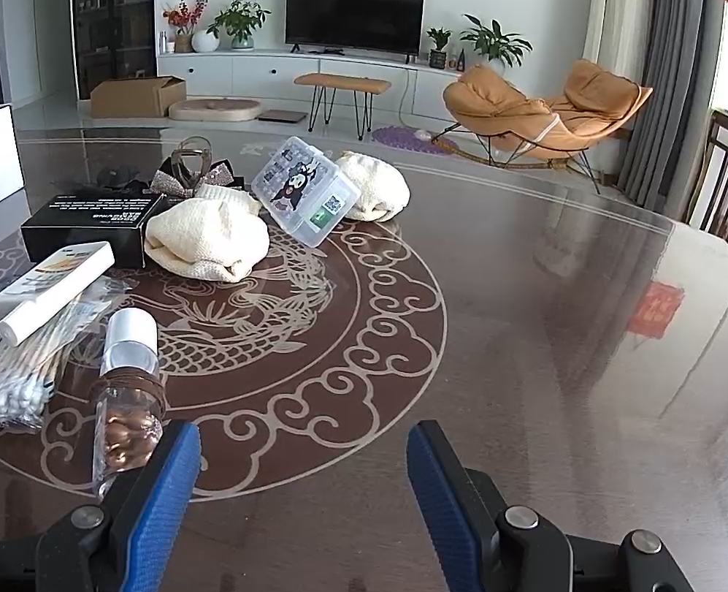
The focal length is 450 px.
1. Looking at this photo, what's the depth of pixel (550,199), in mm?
499 millimetres.
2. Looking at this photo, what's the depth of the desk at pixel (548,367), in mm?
256 millimetres.
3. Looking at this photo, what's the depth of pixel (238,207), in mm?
292 millimetres.
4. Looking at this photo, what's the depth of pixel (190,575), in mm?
132 millimetres.
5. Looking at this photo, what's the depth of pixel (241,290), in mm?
279 millimetres.
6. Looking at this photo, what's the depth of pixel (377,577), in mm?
145 millimetres.
